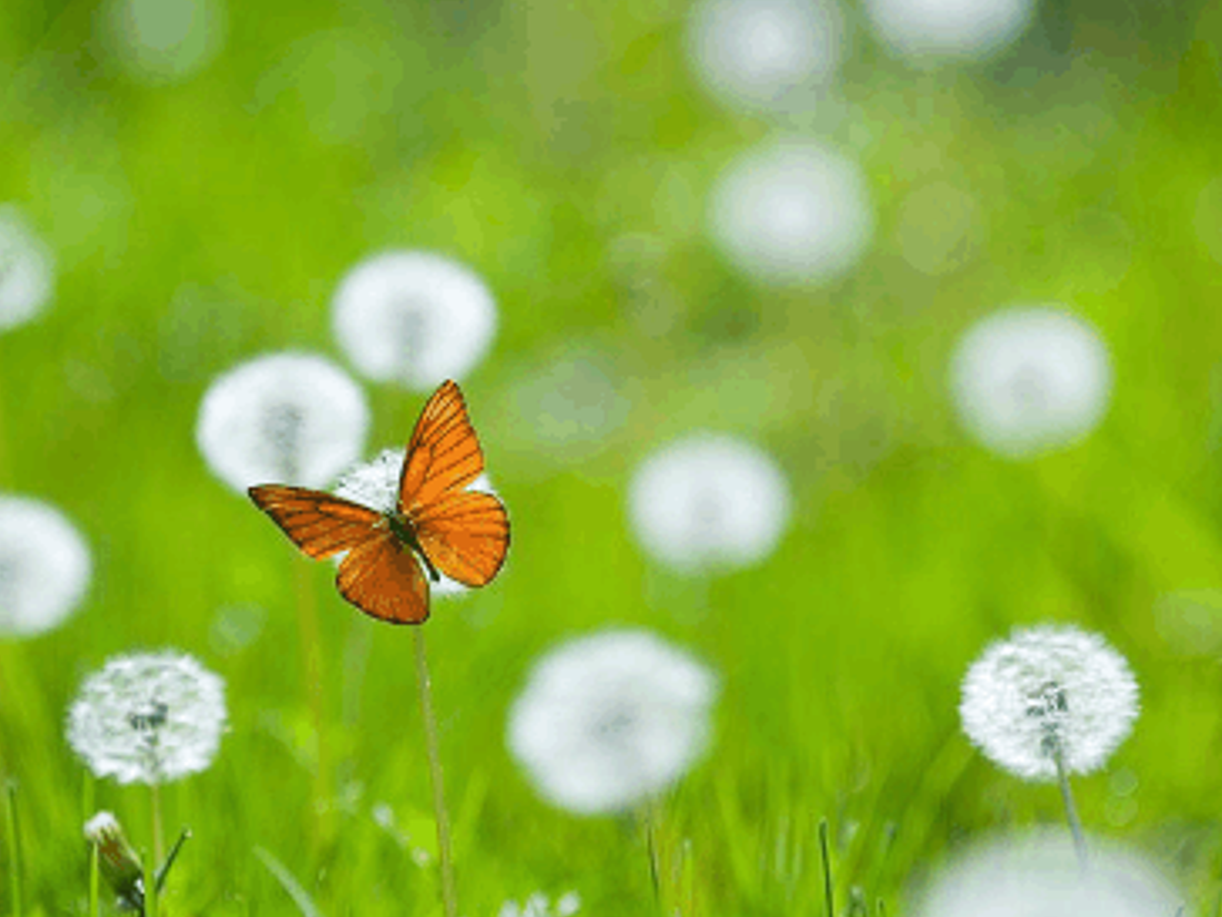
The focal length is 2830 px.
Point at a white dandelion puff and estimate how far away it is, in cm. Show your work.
Position in the image: (612, 720)
Edges: (518, 760), (716, 680)
Size in the image = sqrt((716 - 518)^2 + (760 - 680)^2) = 214 px
Physical size: about 5.3 cm
Distance from the camera = focal length * physical size / size in the image = 2830 * 5.3 / 214 = 70.1 cm
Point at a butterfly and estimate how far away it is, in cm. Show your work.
Position in the image: (407, 525)
Edges: (317, 559), (481, 471)
Size in the image = sqrt((481 - 317)^2 + (559 - 471)^2) = 186 px
Physical size: about 3.8 cm
Distance from the camera = focal length * physical size / size in the image = 2830 * 3.8 / 186 = 57.8 cm
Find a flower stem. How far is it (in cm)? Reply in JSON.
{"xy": [438, 791], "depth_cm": 56.7}
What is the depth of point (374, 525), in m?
0.57
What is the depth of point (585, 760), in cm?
69.3
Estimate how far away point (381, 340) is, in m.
0.80
